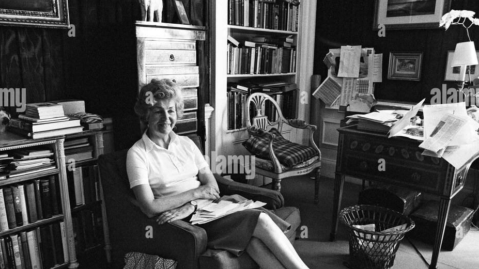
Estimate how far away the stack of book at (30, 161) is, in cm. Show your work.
Opposite edges: (7, 165), (53, 156)
Actual size ~ 25.0 cm
Apparent size = sqrt((53 - 7)**2 + (165 - 156)**2) = 47 px
Focal length ~ 410 px
Depth = focal length * actual size / apparent size = 410 * 25.0 / 47 = 218.1 cm
